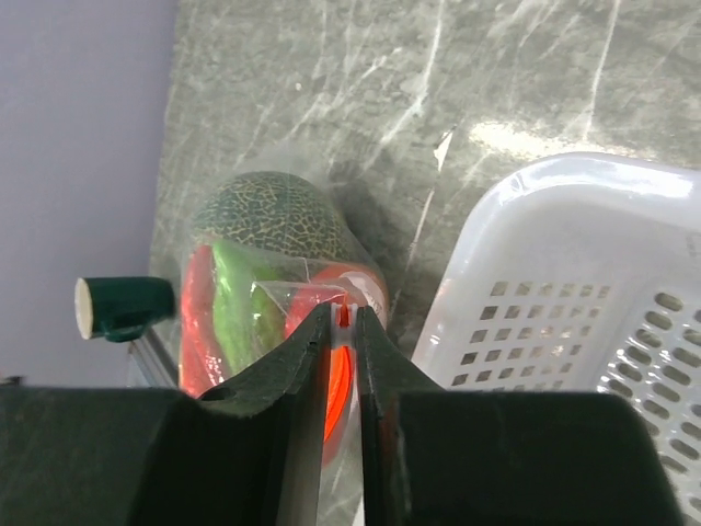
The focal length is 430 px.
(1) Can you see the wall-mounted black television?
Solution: No
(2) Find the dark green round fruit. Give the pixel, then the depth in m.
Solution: (268, 215), 0.245 m
